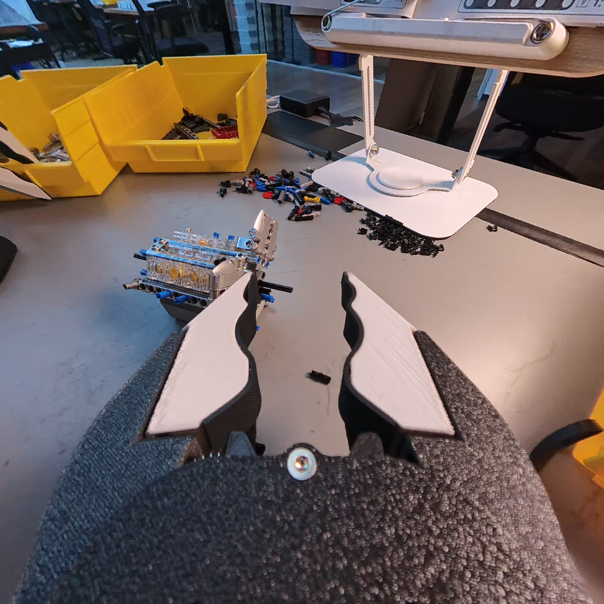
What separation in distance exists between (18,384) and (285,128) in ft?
1.88

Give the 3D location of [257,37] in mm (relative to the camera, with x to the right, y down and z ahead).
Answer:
(-811, -4779, 4585)

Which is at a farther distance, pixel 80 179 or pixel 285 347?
pixel 80 179

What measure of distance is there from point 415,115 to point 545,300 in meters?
2.71

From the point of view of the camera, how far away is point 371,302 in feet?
0.36

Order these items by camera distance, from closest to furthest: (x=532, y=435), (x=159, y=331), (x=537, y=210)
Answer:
(x=532, y=435)
(x=159, y=331)
(x=537, y=210)

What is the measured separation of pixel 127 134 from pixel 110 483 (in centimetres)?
53.0

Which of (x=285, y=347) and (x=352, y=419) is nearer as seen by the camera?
(x=352, y=419)

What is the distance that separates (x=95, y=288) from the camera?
0.26 meters

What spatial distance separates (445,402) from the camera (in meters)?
0.07

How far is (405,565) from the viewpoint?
0.04m

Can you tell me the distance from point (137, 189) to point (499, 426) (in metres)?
0.49

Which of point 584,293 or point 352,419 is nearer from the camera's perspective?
point 352,419

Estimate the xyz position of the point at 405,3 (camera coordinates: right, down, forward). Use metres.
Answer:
(0.089, -0.258, 0.219)

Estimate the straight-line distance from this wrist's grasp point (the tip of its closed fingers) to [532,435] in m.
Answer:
0.18

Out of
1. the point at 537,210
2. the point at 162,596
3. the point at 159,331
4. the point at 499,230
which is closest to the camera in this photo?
the point at 162,596

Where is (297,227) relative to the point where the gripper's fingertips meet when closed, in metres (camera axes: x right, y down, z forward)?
(-0.006, -0.078, 0.163)

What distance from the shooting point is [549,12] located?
6.98 inches

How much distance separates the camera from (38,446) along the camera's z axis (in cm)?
17.2

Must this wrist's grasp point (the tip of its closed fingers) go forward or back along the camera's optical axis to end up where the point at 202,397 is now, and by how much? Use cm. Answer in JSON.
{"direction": "back", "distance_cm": 8.3}

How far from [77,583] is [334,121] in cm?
66.9

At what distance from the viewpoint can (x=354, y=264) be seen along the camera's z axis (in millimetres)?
272

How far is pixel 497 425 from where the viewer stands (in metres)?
0.06

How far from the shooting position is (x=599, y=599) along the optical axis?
12.2cm

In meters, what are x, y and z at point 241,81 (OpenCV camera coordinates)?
(-0.125, -0.458, 0.526)

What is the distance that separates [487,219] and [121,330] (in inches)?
16.58

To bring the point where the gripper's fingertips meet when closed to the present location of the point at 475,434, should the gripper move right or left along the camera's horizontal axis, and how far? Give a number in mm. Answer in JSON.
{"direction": "right", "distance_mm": 42}
